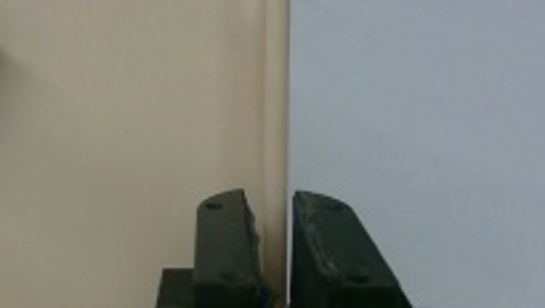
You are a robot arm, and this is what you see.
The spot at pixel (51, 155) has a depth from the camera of 116mm.
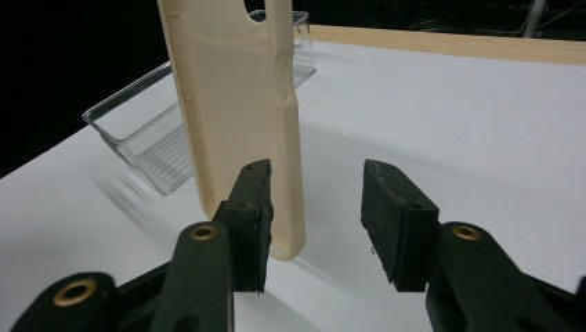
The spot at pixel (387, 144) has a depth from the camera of 272mm.
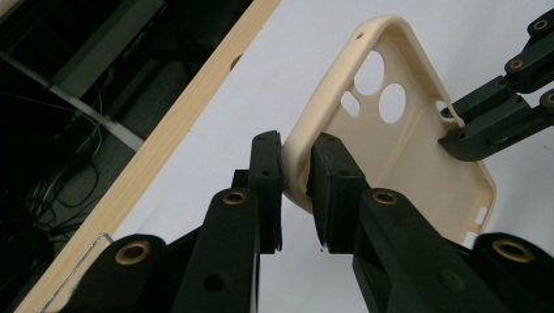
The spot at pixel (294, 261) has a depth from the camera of 272mm.
